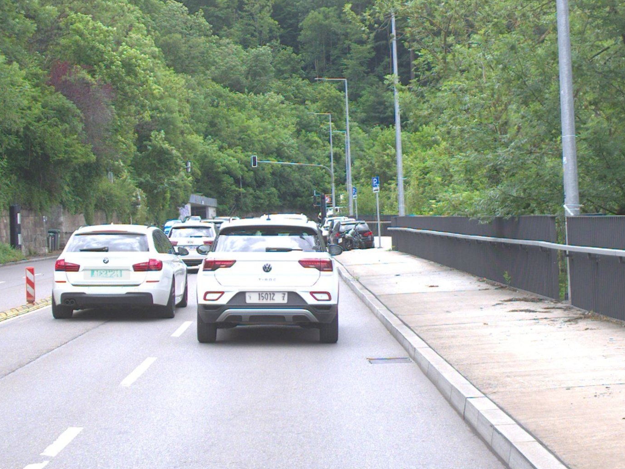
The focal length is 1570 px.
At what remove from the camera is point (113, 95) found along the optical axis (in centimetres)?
7074

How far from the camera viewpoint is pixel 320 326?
18739 mm

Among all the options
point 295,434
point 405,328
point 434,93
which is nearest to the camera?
point 295,434

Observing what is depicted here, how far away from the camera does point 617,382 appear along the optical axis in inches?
522

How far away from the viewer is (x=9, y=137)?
6100cm

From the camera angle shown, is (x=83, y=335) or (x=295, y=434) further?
(x=83, y=335)

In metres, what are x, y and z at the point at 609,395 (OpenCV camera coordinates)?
(2.33, 1.25, 12.32)

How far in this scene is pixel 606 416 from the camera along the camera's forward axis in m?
11.1

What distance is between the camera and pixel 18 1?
55416 millimetres

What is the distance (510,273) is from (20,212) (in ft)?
125

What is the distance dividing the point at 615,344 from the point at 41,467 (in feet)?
27.3

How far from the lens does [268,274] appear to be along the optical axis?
60.7 feet

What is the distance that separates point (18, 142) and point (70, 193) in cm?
1088

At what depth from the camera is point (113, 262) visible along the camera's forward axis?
2287 cm

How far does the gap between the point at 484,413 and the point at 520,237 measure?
1737 centimetres

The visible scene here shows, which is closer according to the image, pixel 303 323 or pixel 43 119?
pixel 303 323

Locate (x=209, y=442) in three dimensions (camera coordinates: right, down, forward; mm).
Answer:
(-732, 1465, 11099)

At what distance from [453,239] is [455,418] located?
29196 mm

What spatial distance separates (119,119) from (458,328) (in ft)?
172

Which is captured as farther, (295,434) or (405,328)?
(405,328)

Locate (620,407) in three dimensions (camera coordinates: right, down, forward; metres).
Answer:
(2.27, 1.26, 11.59)

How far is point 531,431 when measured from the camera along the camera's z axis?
10.6 metres

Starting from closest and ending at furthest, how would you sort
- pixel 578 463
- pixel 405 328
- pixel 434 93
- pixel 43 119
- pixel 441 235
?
pixel 578 463 → pixel 405 328 → pixel 434 93 → pixel 441 235 → pixel 43 119
